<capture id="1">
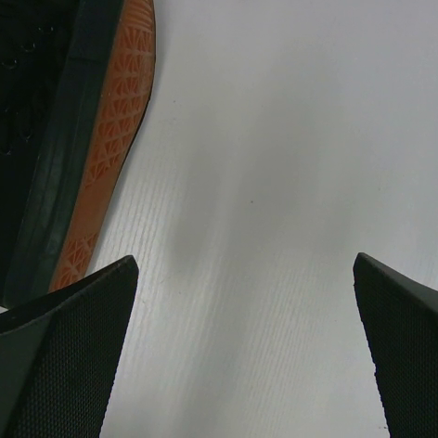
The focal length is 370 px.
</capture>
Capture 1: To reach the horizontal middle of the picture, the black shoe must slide right.
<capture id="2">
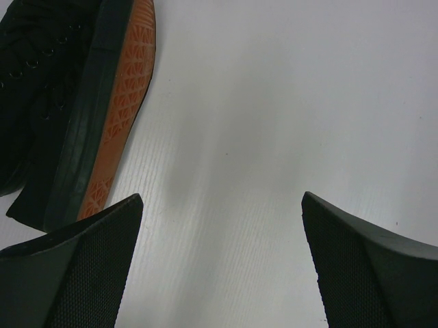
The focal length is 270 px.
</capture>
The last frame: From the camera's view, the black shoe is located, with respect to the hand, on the left.
